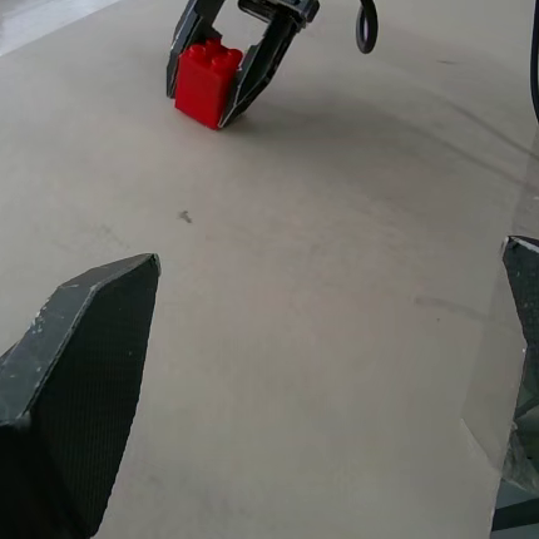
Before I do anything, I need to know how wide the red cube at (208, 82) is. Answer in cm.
Around 3.3 cm across.
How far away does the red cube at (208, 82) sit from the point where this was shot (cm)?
About 28.4 cm.
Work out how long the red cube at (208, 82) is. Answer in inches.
around 1.9 in
